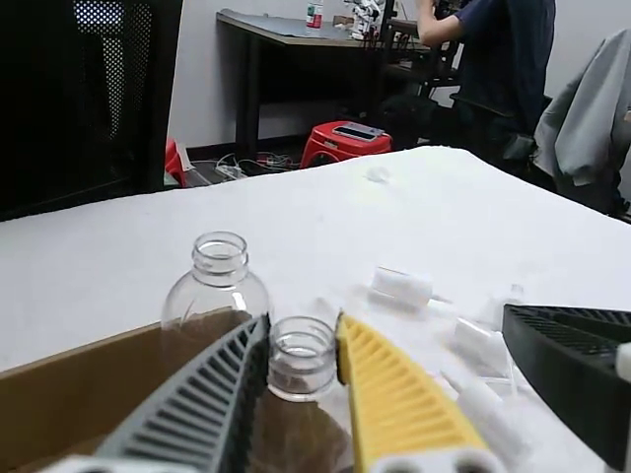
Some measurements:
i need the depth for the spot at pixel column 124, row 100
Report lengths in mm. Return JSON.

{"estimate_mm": 499}

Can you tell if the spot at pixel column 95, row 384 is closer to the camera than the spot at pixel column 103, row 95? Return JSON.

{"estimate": true}

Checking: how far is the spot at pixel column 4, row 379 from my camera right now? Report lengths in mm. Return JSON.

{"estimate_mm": 161}

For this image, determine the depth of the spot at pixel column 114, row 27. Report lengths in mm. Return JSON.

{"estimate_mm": 426}

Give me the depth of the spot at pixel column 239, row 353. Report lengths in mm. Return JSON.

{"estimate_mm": 109}

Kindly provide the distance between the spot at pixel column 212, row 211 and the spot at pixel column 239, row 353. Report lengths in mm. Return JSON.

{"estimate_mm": 300}

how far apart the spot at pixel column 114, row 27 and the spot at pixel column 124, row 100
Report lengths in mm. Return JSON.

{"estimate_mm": 90}

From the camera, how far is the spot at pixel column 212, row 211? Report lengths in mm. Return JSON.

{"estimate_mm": 394}

